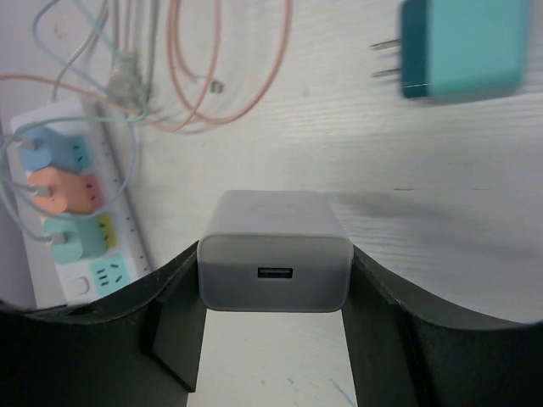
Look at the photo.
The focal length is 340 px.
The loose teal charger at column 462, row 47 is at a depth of 124 millimeters.
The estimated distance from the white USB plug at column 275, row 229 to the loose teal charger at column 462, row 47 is 99 millimeters.
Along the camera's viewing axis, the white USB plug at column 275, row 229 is 112 millimeters out.
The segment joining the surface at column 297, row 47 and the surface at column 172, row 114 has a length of 130 millimeters.
